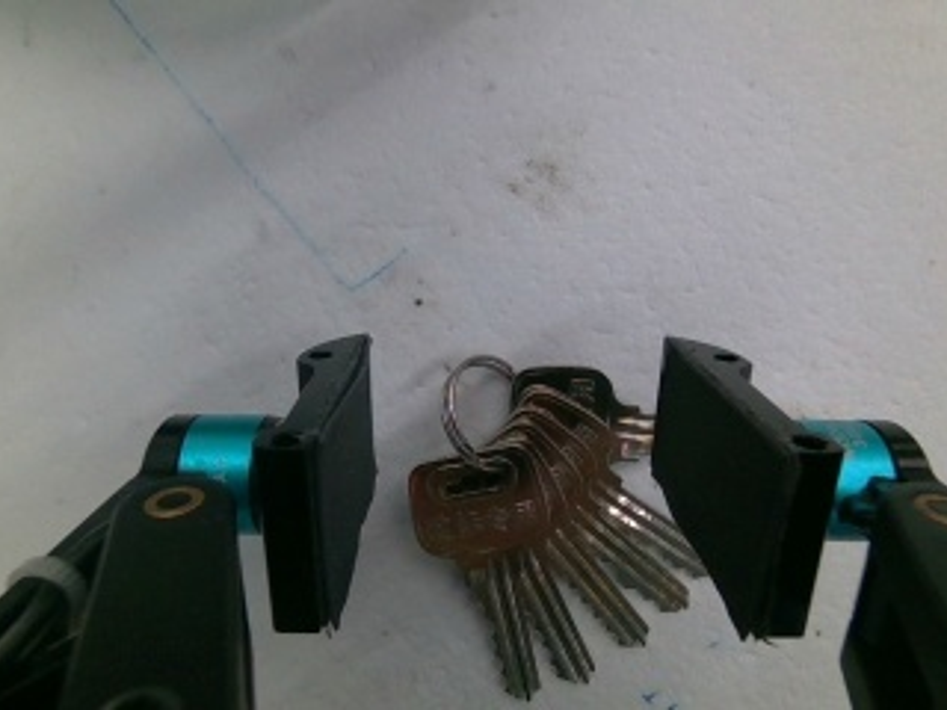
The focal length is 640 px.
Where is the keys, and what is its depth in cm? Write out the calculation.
Pixel: (537, 519)
Edges: (464, 361), (633, 642)
Size in pixels = √((633 - 464)² + (642 - 361)²) = 328 px
Actual size ≈ 6.3 cm
Distance from the camera = focal length × actual size / size in pixels = 640 × 6.3 / 328 = 12.3 cm
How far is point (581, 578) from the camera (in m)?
0.122
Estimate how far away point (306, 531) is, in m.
0.072
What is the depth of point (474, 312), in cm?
12.1
